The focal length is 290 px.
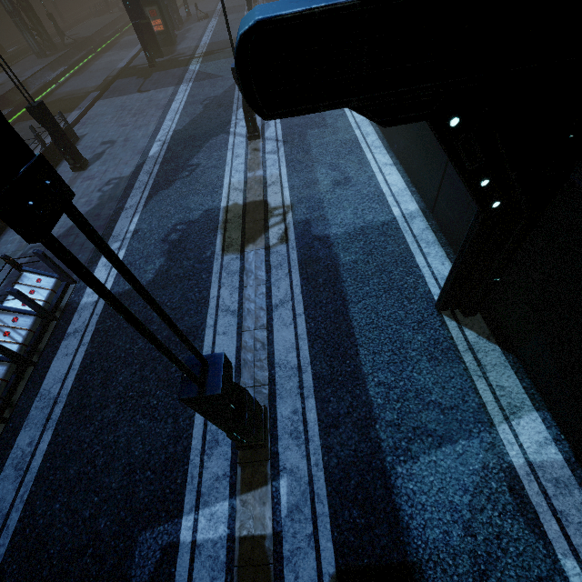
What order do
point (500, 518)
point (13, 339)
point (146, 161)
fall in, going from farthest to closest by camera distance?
point (146, 161) > point (13, 339) > point (500, 518)

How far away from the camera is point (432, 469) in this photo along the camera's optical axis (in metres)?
4.41

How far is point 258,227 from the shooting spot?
27.7 feet

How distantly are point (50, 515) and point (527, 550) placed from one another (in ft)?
23.1

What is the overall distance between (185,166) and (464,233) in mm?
9978

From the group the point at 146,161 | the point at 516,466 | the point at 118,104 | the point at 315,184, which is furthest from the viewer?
the point at 118,104

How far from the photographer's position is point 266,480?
459 centimetres

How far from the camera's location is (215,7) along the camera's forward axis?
113 ft

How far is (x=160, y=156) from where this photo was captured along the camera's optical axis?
1217 centimetres

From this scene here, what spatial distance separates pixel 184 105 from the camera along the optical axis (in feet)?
50.9

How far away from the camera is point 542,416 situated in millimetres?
4629

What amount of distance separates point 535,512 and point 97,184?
49.5ft

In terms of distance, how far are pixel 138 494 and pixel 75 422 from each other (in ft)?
6.70

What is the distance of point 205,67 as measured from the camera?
1945cm

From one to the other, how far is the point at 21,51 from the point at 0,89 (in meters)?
17.7

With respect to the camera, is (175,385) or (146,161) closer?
(175,385)

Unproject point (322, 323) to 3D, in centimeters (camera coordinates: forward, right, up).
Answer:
(622, 67, -69)

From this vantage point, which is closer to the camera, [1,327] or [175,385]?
[175,385]

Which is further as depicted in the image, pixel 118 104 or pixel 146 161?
pixel 118 104

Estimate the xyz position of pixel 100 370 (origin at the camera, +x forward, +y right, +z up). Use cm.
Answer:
(625, -409, -171)

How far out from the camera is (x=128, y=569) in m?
4.17

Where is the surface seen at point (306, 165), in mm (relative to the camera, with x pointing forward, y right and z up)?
(10219, 527, 4423)

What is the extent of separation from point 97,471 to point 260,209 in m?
7.27
